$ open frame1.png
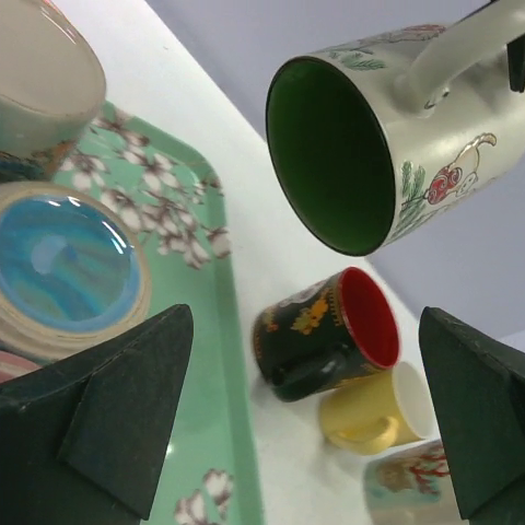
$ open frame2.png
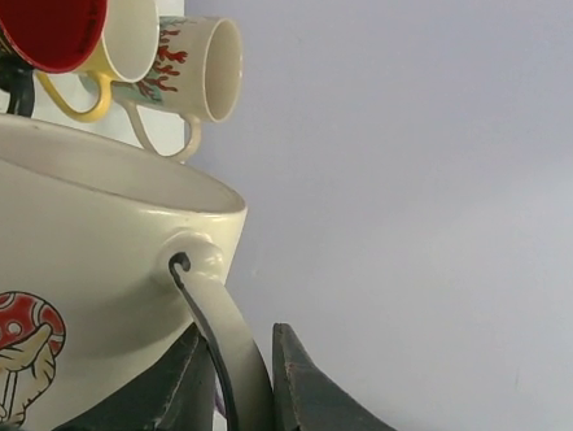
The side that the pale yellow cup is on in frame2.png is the left.
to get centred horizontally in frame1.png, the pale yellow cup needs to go left.
